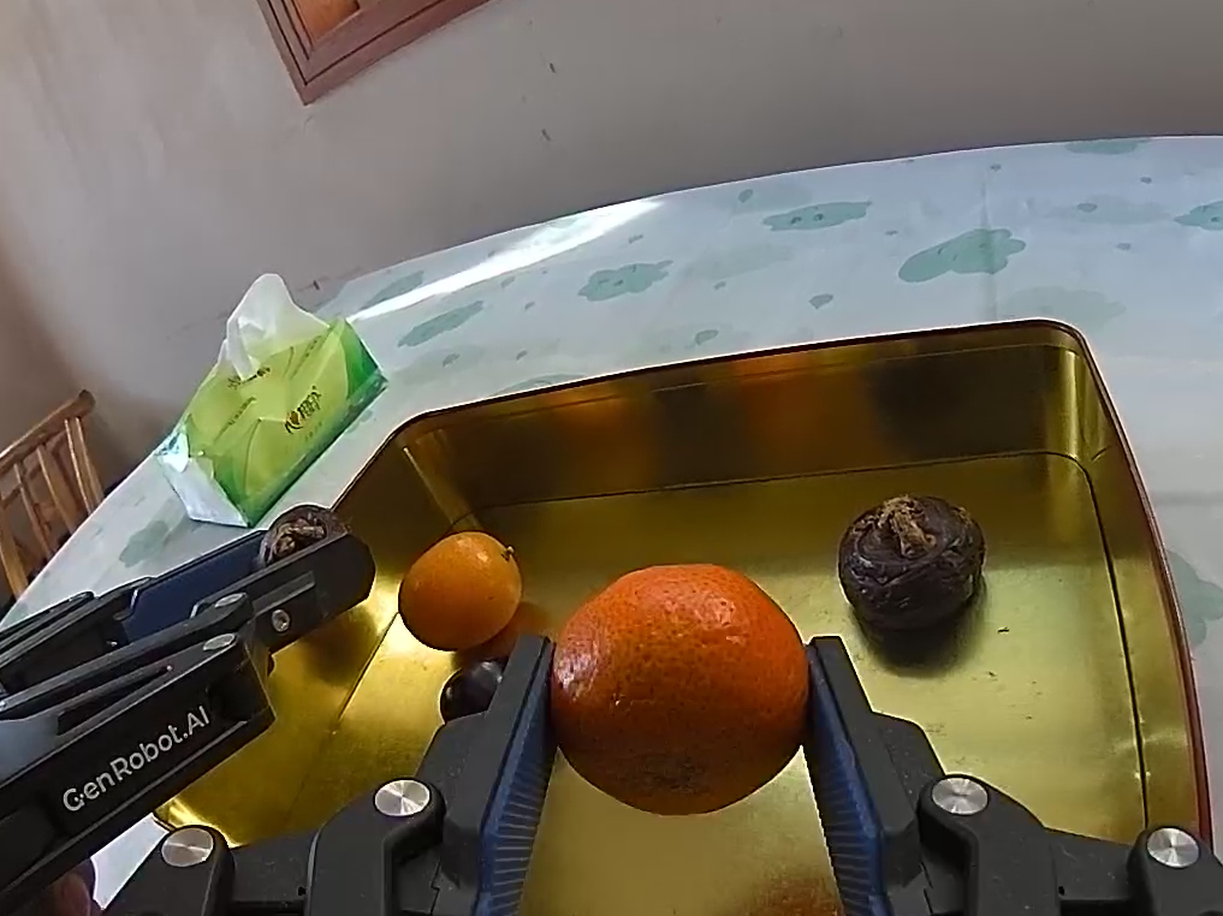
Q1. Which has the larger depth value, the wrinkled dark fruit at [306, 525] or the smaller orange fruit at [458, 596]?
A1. That would be the smaller orange fruit.

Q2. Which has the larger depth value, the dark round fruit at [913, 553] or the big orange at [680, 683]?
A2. That would be the dark round fruit.

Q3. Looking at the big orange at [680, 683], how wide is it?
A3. 1.5 inches, roughly.

